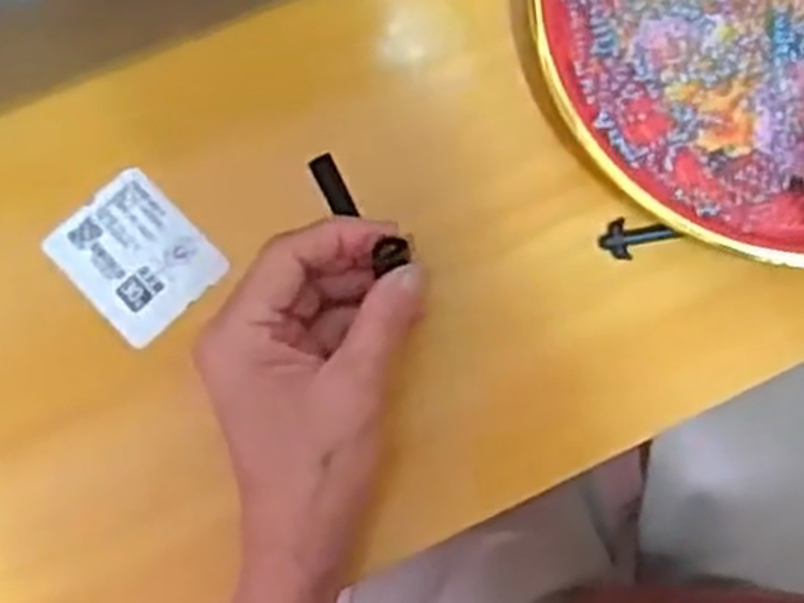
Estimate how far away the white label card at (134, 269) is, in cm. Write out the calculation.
Opposite edges: (83, 204), (185, 311)
Real size ≈ 5.9 cm
Size in the image = √((185 - 83)² + (311 - 204)²) = 148 px
Focal length ≈ 1090 px
Depth = focal length × real size / size in the image = 1090 × 5.9 / 148 = 43.5 cm
